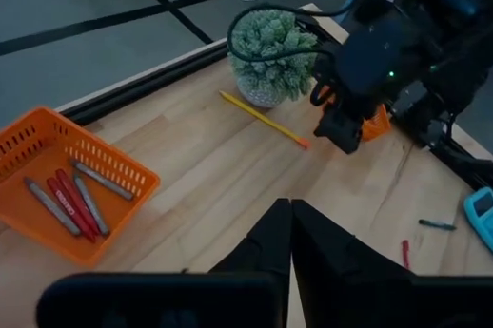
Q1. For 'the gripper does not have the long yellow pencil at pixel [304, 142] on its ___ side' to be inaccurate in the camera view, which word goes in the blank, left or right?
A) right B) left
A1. A

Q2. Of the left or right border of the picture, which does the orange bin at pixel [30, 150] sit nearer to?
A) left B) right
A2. A

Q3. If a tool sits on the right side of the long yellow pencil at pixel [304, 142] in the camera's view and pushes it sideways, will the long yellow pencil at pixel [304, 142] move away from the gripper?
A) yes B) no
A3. B

